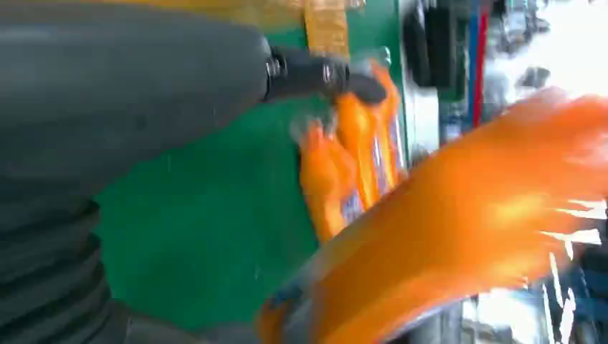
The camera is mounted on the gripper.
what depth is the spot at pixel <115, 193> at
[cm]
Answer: Approx. 20.2 cm
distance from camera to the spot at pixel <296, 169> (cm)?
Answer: Approx. 39.9 cm
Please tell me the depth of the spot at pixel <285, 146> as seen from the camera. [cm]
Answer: Approx. 37.4 cm
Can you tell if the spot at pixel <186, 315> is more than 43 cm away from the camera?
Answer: No
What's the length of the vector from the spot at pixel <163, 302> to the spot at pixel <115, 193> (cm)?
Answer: Approx. 9.6 cm
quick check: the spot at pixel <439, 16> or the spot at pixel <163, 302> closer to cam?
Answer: The spot at pixel <163, 302>
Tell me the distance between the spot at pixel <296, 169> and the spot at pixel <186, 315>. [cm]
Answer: Approx. 20.8 cm
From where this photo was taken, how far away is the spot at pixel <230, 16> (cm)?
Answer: Approx. 27.8 cm
